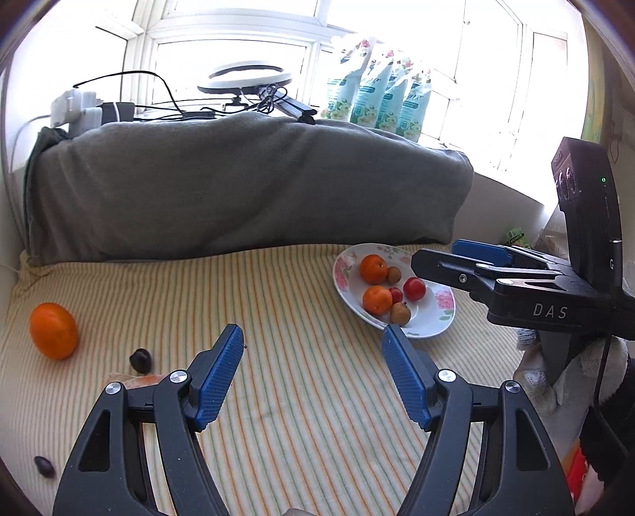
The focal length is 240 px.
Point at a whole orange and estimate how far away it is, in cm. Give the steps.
Pixel: (373, 269)
Edge pixels: (359, 269), (387, 269)
Apparent span = 387 - 359 = 28 px
Actual span ≈ 3.9 cm
Distance = focal length * actual span / apparent span = 240 * 3.9 / 28 = 33.4 cm
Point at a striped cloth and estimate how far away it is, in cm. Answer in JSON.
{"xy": [314, 430], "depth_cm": 17.4}
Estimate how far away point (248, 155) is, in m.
0.254
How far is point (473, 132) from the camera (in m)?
1.184
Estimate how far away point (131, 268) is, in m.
0.267
